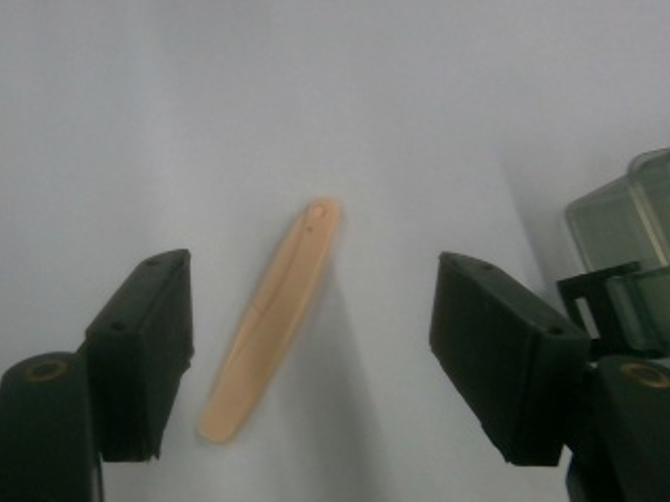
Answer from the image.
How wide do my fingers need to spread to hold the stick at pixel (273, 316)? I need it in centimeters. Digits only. 1.6
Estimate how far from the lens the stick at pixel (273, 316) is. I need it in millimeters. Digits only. 136
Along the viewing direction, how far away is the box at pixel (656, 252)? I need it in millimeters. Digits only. 121
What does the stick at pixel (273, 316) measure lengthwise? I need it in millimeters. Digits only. 82
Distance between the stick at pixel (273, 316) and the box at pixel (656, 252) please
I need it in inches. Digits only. 4.1
